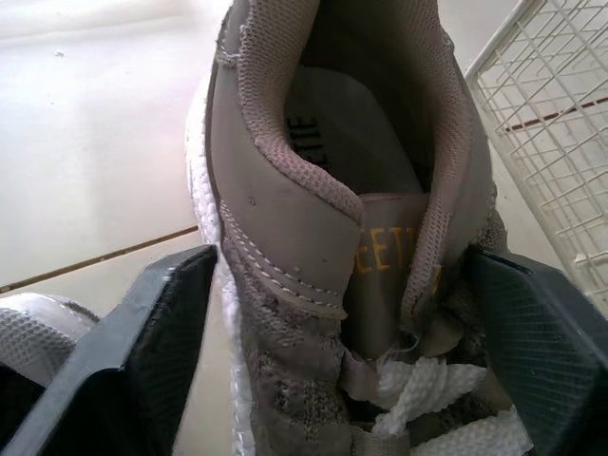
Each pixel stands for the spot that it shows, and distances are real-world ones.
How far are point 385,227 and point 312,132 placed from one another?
35 mm

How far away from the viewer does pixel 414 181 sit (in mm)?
98

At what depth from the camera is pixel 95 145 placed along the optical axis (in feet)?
0.51

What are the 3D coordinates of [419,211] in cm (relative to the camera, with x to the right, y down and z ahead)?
(2.6, -0.4, 8.6)

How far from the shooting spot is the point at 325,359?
0.08m

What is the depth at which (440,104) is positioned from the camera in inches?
3.48

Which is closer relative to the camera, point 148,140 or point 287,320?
point 287,320

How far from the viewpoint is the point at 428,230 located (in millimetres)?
81

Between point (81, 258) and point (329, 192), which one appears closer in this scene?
point (329, 192)

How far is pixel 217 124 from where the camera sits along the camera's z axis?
0.09 metres

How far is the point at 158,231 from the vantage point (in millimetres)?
147

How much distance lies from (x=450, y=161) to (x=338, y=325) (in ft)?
0.14

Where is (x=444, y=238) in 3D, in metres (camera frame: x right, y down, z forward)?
(0.030, 0.002, 0.082)

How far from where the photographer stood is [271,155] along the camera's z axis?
74 millimetres

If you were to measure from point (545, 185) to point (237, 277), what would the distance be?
0.18 meters

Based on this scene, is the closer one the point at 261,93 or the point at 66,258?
the point at 261,93

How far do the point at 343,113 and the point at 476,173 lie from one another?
1.59 inches

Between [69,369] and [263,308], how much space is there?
35mm

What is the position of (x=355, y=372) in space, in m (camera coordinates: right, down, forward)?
(0.011, 0.031, 0.079)

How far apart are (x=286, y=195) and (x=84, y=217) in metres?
0.11

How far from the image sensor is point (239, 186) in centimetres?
8.1
